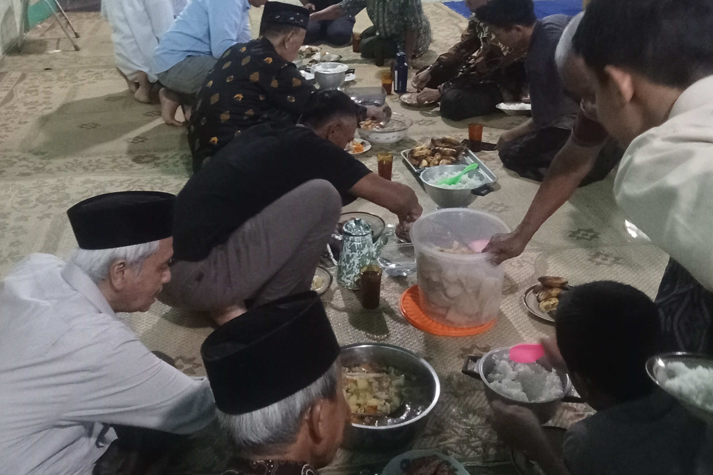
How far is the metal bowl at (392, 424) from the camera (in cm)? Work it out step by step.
Edges: (383, 343), (383, 451)
Real size ≈ 27.2 cm
Size in pixels = 451 − 343 = 108 px
Focal length ≈ 780 px
Depth = focal length × real size / size in pixels = 780 × 27.2 / 108 = 196.4 cm
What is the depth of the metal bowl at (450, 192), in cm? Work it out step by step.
Edges: (422, 180), (486, 177)
Real size ≈ 25.9 cm
Size in pixels = √((486 − 422)² + (180 − 177)²) = 64 px
Depth = focal length × real size / size in pixels = 780 × 25.9 / 64 = 315.7 cm
